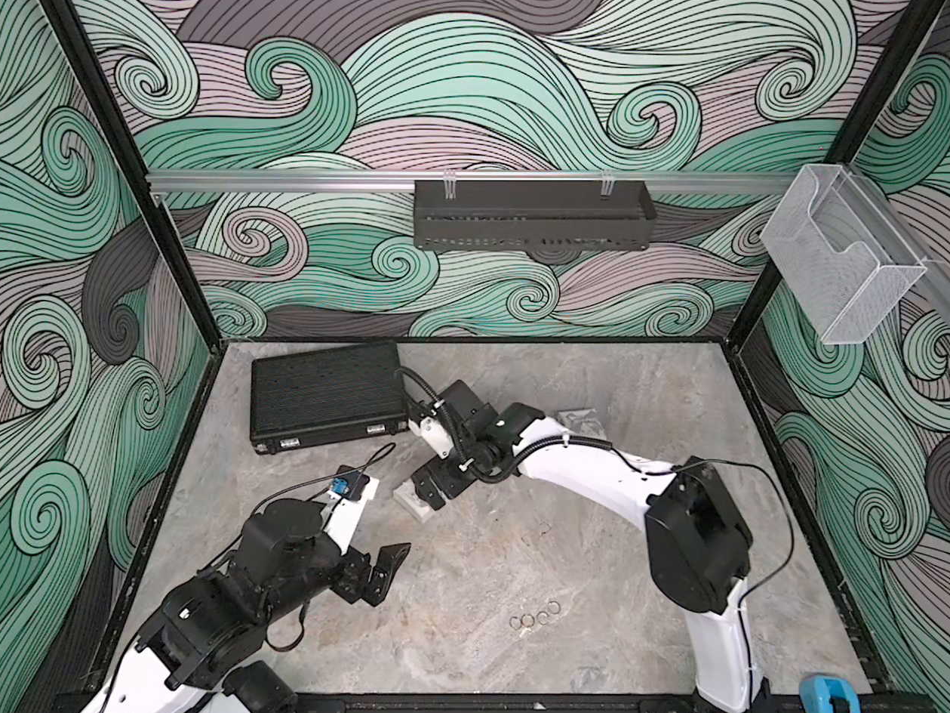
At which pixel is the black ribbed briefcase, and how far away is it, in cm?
(299, 402), 105.0 cm
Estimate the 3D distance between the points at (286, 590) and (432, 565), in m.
0.394
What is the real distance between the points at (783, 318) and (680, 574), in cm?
81.4
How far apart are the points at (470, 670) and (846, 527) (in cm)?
68.7
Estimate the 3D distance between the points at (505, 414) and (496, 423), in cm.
1.9
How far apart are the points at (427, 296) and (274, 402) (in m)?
0.396
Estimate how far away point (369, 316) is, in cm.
122.9
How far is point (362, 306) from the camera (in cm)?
124.3
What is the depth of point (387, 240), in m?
1.092
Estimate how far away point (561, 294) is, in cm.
120.2
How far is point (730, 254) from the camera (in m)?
1.120
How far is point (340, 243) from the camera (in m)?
1.098
